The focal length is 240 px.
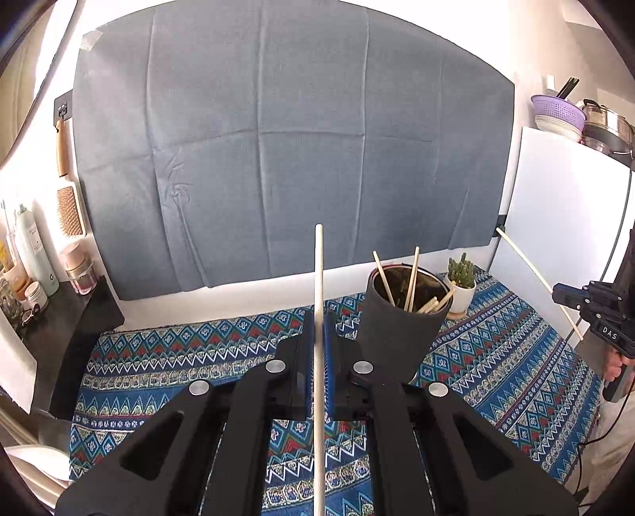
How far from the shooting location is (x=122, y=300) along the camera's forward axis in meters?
0.443

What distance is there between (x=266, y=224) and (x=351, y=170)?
0.202 metres

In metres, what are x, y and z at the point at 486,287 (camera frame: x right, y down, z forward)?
(0.465, 0.079, 0.547)

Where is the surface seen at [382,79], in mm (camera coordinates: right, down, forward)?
(135, -366, 388)

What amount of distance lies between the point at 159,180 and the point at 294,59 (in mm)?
327

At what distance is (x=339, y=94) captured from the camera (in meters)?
0.386

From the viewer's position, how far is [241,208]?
17.36 inches

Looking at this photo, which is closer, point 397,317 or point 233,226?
point 397,317

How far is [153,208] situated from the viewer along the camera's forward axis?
1.253ft

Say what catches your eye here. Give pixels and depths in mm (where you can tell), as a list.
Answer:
- pale wooden chopstick [318, 274]
- white cabinet [564, 206]
- black cup [399, 314]: 240 mm
- blue patterned cloth [496, 349]: 365 mm
- white pot [461, 286]: 437 mm
- grey cloth [278, 159]: 416 mm

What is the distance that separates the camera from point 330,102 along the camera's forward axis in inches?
15.33

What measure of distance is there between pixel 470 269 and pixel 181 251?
58.8 cm

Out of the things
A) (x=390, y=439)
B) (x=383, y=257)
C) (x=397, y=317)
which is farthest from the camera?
(x=383, y=257)

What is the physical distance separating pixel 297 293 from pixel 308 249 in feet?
0.393

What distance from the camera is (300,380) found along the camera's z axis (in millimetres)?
76

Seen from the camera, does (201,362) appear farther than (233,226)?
No

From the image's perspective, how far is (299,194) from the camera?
1.523ft

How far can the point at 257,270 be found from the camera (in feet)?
1.719
